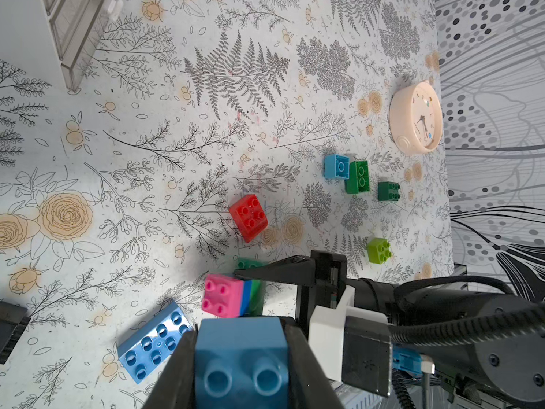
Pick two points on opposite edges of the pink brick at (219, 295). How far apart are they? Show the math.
Actual size ≈ 3.6 cm
Edges: (204, 293), (241, 298)
Size in pixels = √((241 - 204)² + (298 - 293)²) = 37 px
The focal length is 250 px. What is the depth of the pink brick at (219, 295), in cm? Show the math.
Distance = focal length × actual size / size in pixels = 250 × 3.6 / 37 = 24.3 cm
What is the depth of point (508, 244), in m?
0.568
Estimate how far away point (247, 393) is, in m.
0.079
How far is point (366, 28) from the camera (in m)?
0.441
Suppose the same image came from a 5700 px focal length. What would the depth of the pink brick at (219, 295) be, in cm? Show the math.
Distance = focal length × actual size / size in pixels = 5700 × 3.6 / 37 = 554.6 cm
